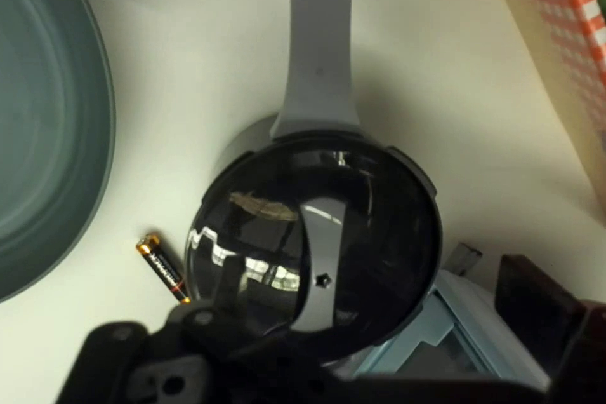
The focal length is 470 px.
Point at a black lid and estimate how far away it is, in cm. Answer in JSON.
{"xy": [323, 185], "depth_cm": 17.9}
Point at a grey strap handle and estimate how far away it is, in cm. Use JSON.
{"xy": [318, 100], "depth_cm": 18.2}
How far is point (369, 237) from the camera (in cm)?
18.6
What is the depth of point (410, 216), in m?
0.185
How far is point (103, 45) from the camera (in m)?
0.227
